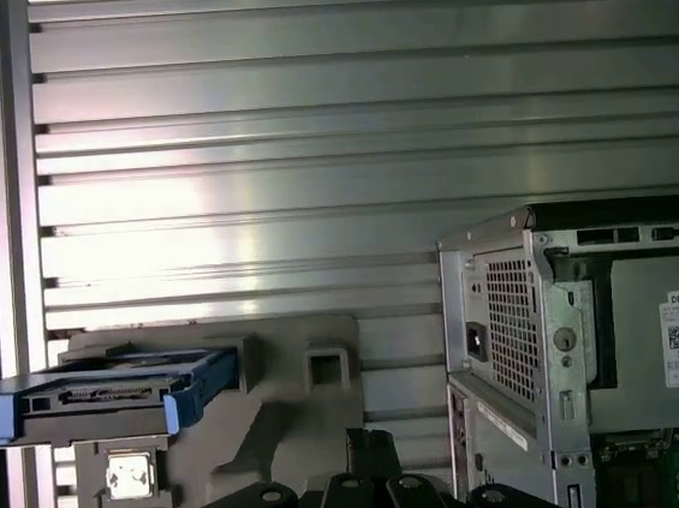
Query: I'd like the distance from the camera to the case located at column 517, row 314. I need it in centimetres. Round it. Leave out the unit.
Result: 25
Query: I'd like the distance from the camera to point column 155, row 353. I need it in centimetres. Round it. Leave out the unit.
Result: 33
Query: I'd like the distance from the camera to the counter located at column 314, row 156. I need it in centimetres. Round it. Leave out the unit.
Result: 37
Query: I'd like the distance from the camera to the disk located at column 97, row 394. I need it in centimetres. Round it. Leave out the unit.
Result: 21
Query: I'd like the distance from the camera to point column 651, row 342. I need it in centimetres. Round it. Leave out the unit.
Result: 21
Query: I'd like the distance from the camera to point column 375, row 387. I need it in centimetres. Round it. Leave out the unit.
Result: 36
